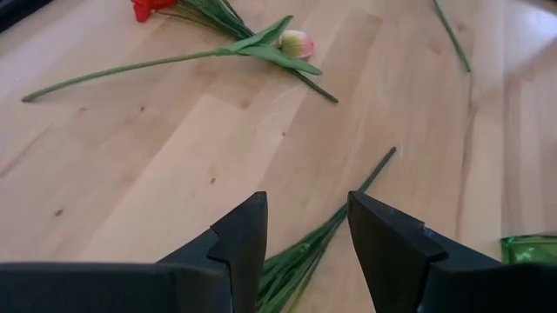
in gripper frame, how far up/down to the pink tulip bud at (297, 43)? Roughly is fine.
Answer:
Up by 3 in.
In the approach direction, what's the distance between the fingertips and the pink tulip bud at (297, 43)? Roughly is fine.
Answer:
10 in.
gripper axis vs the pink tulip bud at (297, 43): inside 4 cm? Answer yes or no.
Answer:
No.
